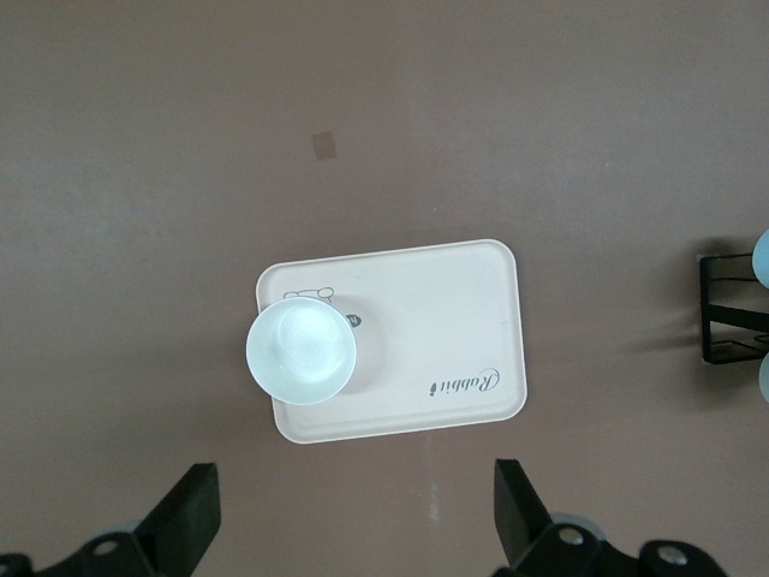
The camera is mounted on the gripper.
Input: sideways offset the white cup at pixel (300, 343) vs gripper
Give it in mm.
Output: left 91 mm
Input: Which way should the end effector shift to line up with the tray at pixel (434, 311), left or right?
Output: right
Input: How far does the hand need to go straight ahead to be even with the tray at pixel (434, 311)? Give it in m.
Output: 0.392 m
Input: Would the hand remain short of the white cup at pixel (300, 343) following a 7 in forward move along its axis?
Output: yes
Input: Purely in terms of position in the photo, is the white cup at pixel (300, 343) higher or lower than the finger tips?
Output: higher
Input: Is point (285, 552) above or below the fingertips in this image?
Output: below
